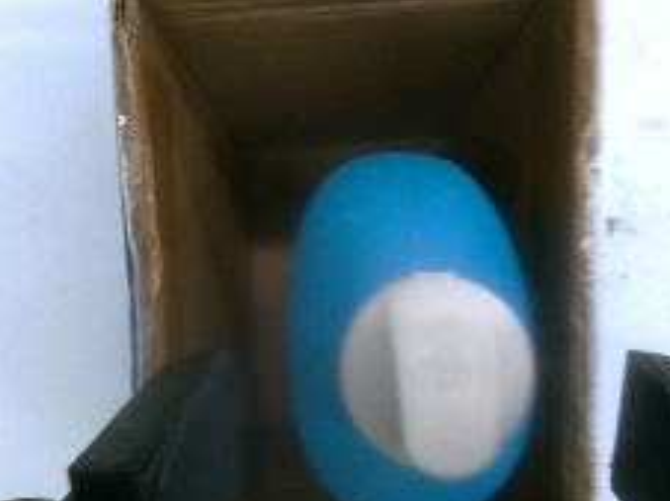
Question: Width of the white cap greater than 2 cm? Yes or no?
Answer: yes

